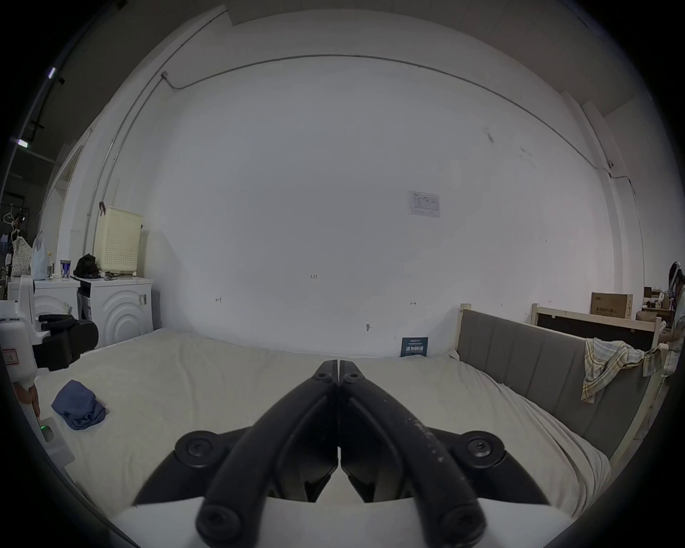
Let me know the depth of the surface at 352,163. I need it in cm. Number only. 119.1
Let me know the depth of the surface at 306,375. I need it in cm. Number only. 83.3
how far away is the surface at 519,293 from the surface at 306,375
I need it in cm. Number only. 161.2
Please compare the surface at 349,340 and the surface at 374,422 and say which is nearer to the camera. surface at 374,422
How far away from the viewer does the surface at 481,255 sit (cm)? Number only. 118.8
distance camera the surface at 519,293
I need it in cm. Number only. 118.2
I want to know how far the surface at 360,305 is from the camera. I need it in cm. Number only. 117.8
